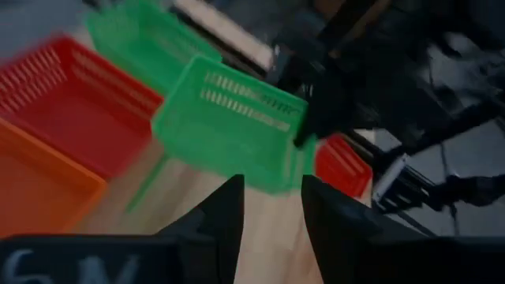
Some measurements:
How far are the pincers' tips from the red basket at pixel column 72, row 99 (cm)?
Around 33.7 cm.
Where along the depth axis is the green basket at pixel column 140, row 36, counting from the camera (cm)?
Around 40.4 cm.
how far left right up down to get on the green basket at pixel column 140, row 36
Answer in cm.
Left: 19.2 cm, up: 7.9 cm.
